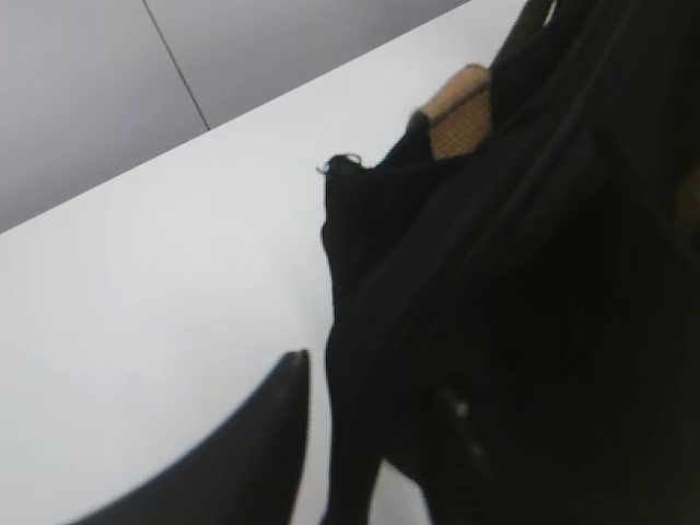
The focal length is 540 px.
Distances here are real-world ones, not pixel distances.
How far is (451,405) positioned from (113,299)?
0.35 meters

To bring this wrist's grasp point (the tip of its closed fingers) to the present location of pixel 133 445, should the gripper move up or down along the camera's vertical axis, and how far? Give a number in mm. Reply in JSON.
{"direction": "down", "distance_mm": 84}

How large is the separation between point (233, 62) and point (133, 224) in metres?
0.22

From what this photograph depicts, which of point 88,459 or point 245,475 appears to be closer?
point 245,475

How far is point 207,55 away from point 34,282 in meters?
0.27

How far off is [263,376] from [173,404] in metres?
0.06

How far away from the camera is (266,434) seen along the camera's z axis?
0.08m

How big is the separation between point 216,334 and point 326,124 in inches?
7.92

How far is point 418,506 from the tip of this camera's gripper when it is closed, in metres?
0.17

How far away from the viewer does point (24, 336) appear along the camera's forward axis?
39.2cm

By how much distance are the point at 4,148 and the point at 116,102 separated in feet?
0.36

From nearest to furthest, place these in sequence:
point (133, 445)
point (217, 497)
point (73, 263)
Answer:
point (217, 497), point (133, 445), point (73, 263)

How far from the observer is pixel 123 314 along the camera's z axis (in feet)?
1.25

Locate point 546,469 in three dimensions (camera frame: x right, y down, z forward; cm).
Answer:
(2.6, 3.0, 7.4)

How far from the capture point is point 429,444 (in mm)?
101

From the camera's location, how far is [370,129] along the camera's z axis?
432mm

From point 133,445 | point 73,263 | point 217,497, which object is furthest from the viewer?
point 73,263

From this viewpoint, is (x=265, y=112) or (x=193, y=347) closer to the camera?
(x=193, y=347)

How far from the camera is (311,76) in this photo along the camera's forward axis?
0.62 meters

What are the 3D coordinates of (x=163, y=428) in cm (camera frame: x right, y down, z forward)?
(-11.2, 10.7, 31.9)

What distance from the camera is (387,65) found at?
1.568ft

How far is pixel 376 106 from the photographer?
1.468 ft

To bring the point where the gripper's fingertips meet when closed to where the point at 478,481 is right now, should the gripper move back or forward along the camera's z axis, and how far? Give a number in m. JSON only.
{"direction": "back", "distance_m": 0.049}

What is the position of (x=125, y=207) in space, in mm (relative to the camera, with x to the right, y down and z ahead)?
(-190, -33, 450)

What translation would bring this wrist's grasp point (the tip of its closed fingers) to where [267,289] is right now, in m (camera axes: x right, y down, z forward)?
(-0.060, -0.004, 0.240)

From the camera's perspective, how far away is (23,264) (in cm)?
43.9

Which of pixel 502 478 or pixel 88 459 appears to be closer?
pixel 502 478
